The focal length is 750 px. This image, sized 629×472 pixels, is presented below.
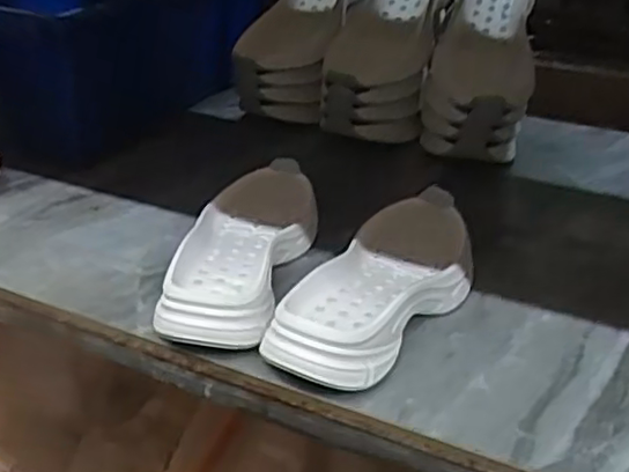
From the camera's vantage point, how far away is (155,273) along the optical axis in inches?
25.48

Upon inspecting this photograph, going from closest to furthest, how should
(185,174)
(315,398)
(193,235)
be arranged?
(315,398)
(193,235)
(185,174)

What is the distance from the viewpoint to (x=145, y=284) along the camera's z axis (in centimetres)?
63.6

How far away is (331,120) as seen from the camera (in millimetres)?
892

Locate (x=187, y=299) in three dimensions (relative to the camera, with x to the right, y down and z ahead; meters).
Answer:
(-0.096, 0.048, 0.552)

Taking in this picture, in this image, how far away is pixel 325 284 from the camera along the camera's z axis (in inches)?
23.36

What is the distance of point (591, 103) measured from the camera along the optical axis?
60.58 inches

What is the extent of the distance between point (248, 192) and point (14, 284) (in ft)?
0.77

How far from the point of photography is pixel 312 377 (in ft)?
1.69

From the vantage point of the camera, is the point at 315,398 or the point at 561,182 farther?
the point at 561,182

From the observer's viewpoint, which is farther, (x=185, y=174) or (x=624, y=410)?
(x=185, y=174)

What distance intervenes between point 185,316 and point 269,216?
18.7 cm

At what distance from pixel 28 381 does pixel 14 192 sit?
55.1 centimetres

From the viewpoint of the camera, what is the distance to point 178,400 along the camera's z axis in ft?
4.55

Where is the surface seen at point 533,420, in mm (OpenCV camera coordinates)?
(148, 126, 523)

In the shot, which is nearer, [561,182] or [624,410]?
[624,410]

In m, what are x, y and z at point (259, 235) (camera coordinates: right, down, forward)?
(-0.052, 0.000, 0.686)

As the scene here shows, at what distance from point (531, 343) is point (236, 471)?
47.6 centimetres

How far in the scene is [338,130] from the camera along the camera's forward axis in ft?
2.94

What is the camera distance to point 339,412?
526 mm

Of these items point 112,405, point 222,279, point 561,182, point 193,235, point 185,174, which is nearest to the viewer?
point 222,279

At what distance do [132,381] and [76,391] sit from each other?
0.11m

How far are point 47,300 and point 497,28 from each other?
23.03 inches
